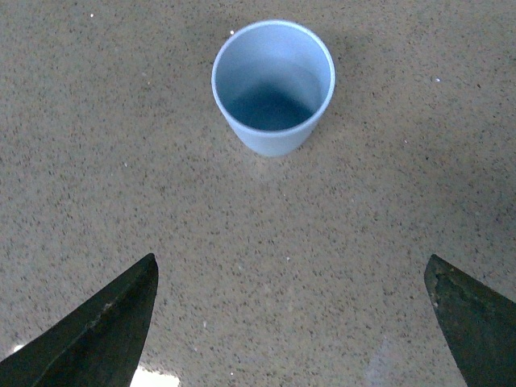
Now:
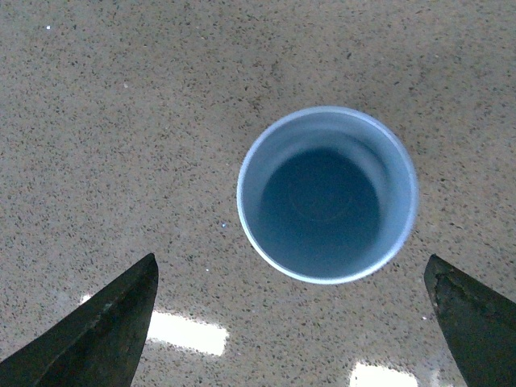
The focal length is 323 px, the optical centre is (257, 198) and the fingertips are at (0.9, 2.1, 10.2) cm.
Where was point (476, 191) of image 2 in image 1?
[389, 130]
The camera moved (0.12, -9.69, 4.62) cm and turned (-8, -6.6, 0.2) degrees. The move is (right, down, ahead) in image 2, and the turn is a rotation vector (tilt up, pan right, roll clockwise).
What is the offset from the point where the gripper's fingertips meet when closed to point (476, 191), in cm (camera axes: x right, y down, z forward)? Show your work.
Same point in image 1: (389, 130)
Lens distortion: small
Without the rotation = (389, 130) rotated by (8, 6.6, -0.2) degrees = (441, 75)
Shift in y = 75 - 191 = -116 px
Pixels from centre = 75 - 198 = -123 px
Depth = (focal length * move down - pixels from centre * move ahead) / shift = (323 * (-9.69) - (-123) * 4.62) / (-116) = (-3129.87 - (-568.26)) / (-116) = -2561.61 / (-116) = 22.1 cm
Right of the camera = (x - centre x) * depth / focal length = (476 - 257) * 22.1 / 323 = 15.0 cm
Down from the camera = (y - centre y) * depth / focal length = (191 - 198) * 22.1 / 323 = -0.5 cm
From the fingertips = (right, down, depth) - fingertips = (15.0, -0.5, 22.1) - (0.9, 2.1, 10.2) = (14.1, -2.6, 11.9) cm
Between the fingers? no
